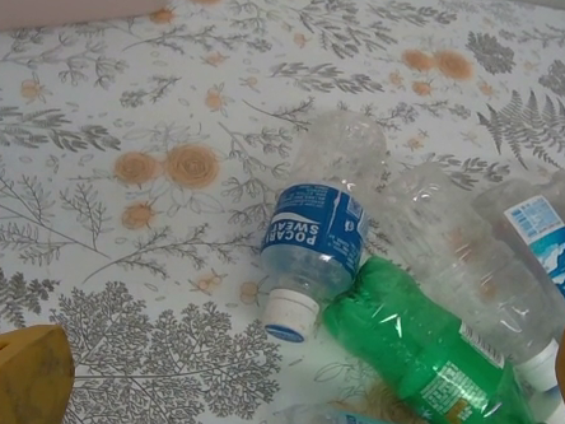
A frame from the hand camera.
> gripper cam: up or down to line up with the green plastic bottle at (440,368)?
The answer is down.
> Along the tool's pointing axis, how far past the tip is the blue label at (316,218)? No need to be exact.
About 8 inches, forward only.
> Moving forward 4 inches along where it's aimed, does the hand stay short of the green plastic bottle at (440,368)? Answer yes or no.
yes
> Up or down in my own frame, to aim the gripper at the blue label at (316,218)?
Move the gripper down.
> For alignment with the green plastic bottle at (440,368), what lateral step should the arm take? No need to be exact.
Roughly 3 inches to the right.
